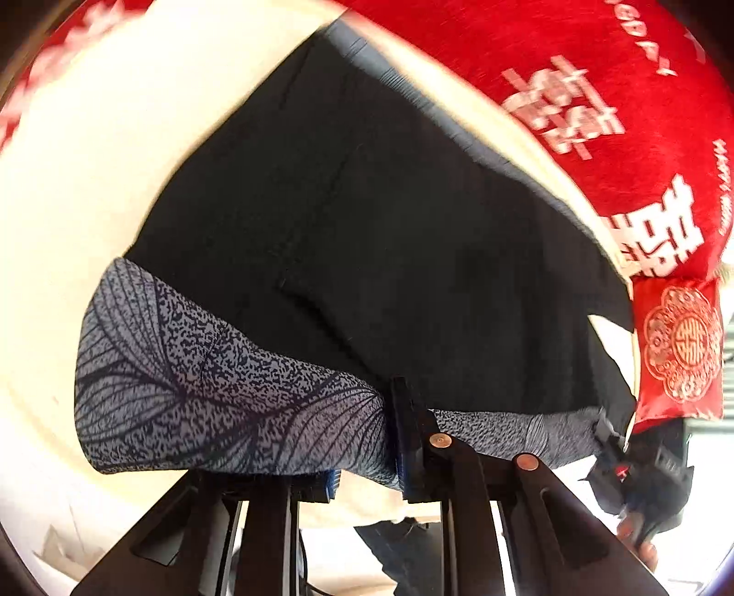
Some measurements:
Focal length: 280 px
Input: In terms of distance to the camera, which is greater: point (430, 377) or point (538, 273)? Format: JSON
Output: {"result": "point (538, 273)"}
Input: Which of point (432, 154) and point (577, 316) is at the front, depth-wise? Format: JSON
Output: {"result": "point (432, 154)"}
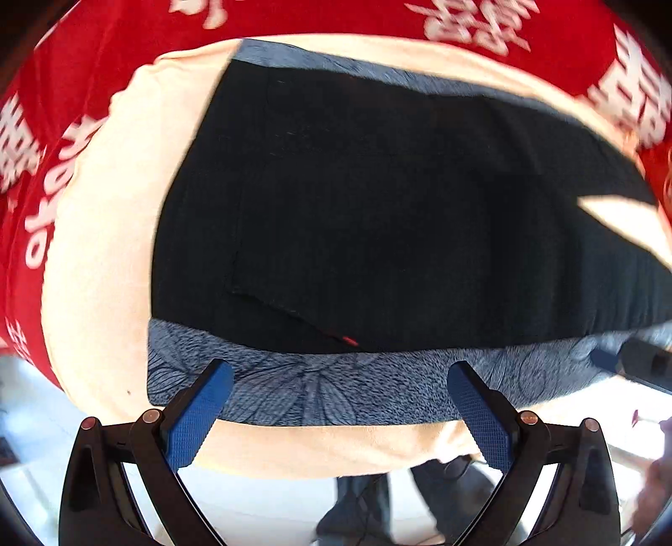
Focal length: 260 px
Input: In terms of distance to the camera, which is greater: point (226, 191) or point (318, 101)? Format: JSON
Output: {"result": "point (318, 101)"}
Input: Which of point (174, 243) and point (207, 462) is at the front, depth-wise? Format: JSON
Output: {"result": "point (174, 243)"}
